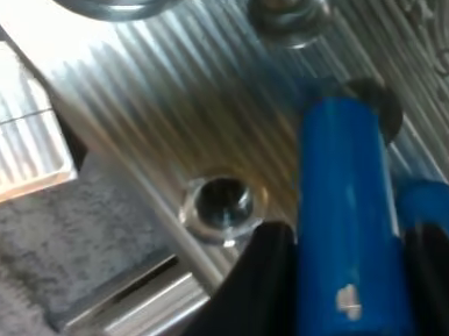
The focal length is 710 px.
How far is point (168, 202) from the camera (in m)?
0.157
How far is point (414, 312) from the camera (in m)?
0.092
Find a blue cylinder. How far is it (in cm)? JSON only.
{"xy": [351, 283], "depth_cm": 9.2}
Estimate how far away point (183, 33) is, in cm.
14.8
